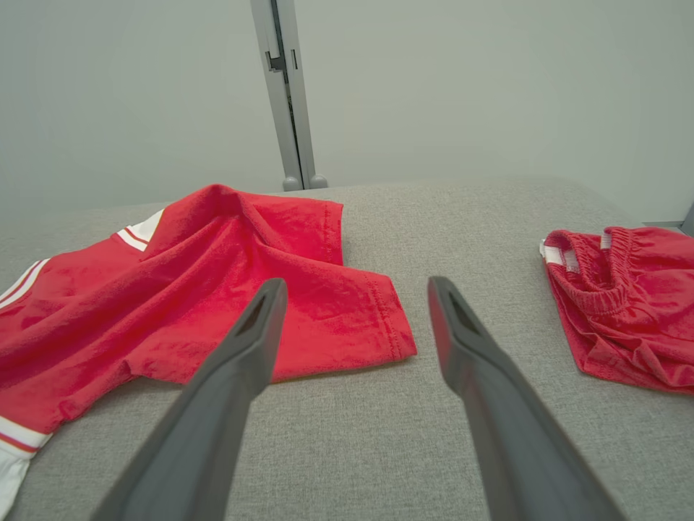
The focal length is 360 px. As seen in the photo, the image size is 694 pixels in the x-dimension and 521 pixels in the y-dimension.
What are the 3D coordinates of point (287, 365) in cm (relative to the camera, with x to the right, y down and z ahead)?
(-4.3, 7.5, 25.7)

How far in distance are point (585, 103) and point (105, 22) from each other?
975 millimetres

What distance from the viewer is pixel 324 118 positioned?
2.549 ft

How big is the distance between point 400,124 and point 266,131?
0.298 m

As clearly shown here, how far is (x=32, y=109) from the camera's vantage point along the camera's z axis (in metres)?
0.738

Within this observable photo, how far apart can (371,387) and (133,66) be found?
797 millimetres

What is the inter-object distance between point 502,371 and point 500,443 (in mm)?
16

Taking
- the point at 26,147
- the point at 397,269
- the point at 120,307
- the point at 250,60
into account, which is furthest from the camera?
the point at 26,147

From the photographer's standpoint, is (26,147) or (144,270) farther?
(26,147)

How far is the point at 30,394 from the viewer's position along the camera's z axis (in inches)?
9.65

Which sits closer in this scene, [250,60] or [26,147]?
[250,60]

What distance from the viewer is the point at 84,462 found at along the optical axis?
22.3 cm

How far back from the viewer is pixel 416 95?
0.746 metres

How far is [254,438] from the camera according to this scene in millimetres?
229

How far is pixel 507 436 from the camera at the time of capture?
0.063 meters

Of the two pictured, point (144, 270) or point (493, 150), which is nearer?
point (144, 270)

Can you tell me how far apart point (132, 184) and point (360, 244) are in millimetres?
729

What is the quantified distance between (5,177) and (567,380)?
1.172 m

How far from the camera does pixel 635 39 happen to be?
2.185ft

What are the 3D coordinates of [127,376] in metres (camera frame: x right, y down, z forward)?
(-0.153, 0.081, 0.245)

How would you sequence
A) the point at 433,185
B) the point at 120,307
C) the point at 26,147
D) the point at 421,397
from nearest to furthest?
1. the point at 421,397
2. the point at 120,307
3. the point at 433,185
4. the point at 26,147

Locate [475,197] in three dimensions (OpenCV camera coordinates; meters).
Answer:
(0.165, -0.080, 0.458)

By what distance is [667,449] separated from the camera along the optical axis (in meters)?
0.212
